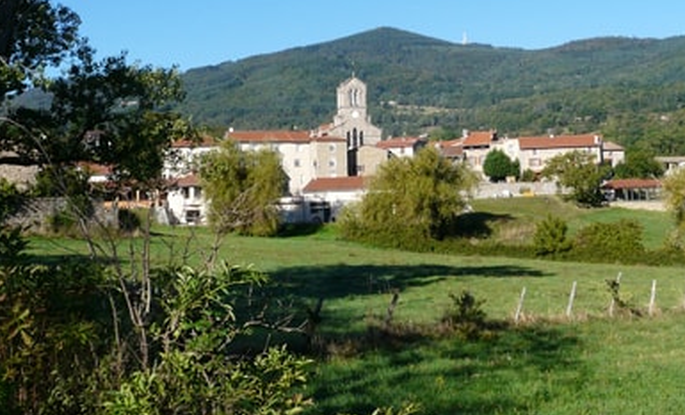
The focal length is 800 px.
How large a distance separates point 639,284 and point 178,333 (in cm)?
3681

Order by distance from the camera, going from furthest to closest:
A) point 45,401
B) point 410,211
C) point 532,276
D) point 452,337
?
point 410,211 → point 532,276 → point 452,337 → point 45,401

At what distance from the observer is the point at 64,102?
1728 centimetres

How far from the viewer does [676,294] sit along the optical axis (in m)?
33.6

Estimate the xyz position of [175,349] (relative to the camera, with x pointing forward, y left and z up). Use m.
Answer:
(5.77, 1.17, -1.00)

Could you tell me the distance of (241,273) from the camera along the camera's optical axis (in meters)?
6.06

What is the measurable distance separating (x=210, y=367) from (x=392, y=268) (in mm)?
39334

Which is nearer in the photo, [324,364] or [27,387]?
[27,387]

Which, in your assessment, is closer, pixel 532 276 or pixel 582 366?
pixel 582 366

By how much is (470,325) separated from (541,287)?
19.4 meters

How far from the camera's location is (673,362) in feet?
49.4

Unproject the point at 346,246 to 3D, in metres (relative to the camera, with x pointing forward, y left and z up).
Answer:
(63.98, -0.34, -3.12)

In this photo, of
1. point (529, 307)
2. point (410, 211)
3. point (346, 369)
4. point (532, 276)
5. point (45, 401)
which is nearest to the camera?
point (45, 401)

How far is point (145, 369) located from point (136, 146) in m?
12.5

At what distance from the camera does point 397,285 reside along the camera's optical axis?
3415cm

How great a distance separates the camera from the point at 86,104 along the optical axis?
56.9 ft

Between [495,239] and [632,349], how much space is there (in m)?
53.8

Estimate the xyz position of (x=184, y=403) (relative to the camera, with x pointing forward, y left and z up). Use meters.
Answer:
(5.49, 1.05, -1.31)

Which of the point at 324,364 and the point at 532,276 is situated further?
the point at 532,276

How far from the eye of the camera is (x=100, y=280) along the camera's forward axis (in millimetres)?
8081

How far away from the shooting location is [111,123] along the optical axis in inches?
696

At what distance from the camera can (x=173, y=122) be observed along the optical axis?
59.1ft

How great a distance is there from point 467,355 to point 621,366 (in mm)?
2947
